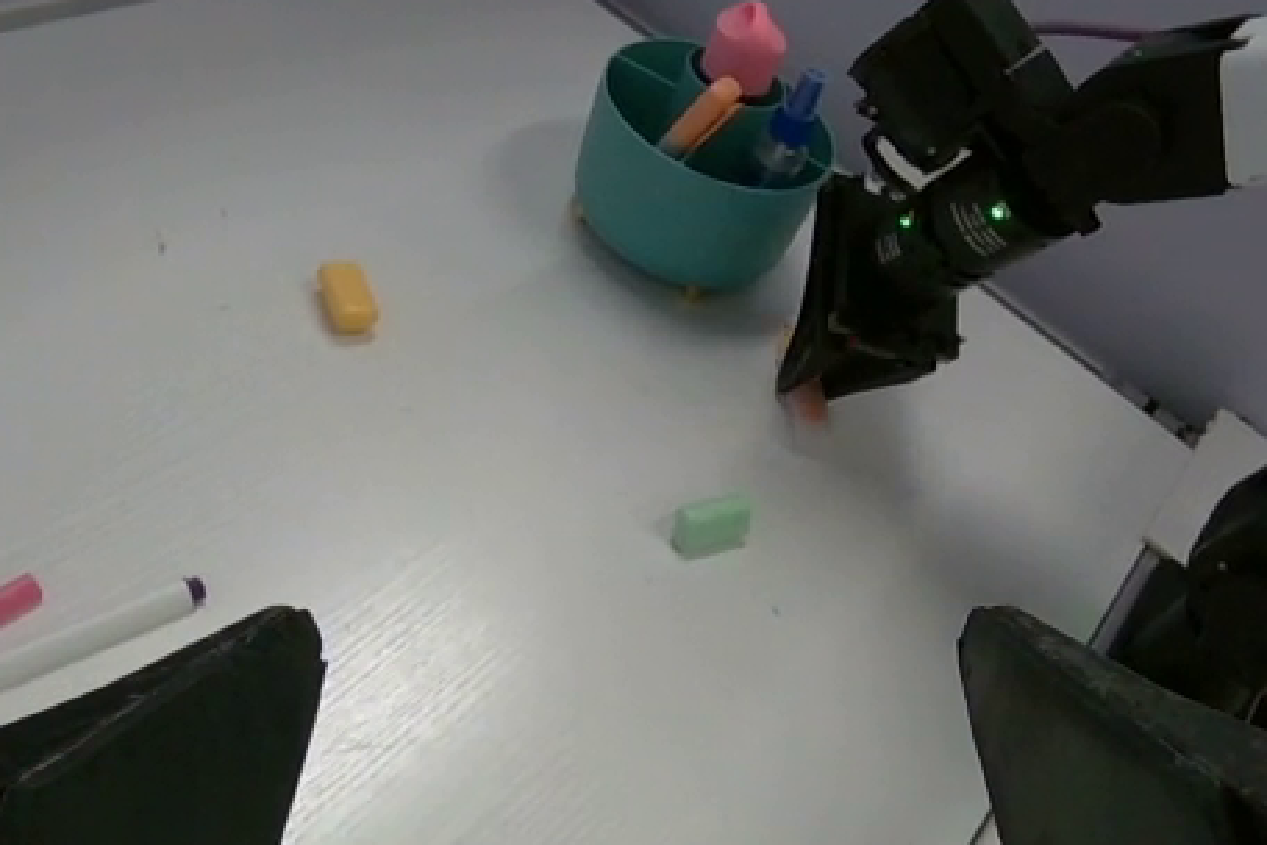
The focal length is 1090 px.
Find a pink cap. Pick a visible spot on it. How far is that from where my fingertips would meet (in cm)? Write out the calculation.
Where the fingertips would meet: at (637, 626), depth ≈ 14.9 cm
Pink cap: at (748, 45), depth ≈ 59.8 cm
Forward = object depth - fingertip depth = 59.8 - 14.9 = 44.9 cm
Right of the fingertips ≈ 4.3 cm
Down from the fingertips ≈ -27.1 cm
Distance = sqrt(forward^2 + right^2 + down^2) = sqrt(44.9^2 + 4.3^2 + (-27.1)^2) = 52.6 cm
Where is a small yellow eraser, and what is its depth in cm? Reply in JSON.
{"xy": [348, 298], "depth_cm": 56.6}
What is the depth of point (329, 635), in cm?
46.5
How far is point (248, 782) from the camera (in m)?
0.127
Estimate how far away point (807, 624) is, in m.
0.560
